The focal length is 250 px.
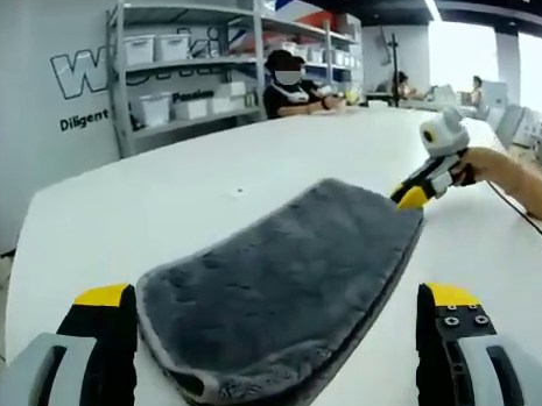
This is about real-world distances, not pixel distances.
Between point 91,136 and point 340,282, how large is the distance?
2559 mm

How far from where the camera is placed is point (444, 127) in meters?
0.300

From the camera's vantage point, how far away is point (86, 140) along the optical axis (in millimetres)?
1856

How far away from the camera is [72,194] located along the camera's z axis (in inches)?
20.83

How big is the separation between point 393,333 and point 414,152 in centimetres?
61.2

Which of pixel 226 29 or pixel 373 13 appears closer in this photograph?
pixel 226 29

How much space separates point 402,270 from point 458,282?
73 mm

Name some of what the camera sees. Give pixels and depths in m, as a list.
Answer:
- grey towel (282, 279): 0.225 m
- white table (131, 204): 0.458 m
- seated person (288, 87): 1.684 m

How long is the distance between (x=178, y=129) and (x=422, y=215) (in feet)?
8.813

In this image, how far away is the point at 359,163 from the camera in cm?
57.6

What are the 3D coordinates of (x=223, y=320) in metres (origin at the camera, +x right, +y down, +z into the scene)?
(-0.039, 0.097, 0.184)

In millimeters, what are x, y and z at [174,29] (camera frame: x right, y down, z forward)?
(-1106, -1909, 2111)

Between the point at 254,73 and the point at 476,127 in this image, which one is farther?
the point at 254,73

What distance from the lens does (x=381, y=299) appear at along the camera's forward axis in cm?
20.6

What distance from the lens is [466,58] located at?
139.16 inches

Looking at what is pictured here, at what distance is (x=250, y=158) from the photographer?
26.37 inches

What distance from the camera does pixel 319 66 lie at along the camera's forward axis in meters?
3.668

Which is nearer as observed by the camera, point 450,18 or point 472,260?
point 472,260
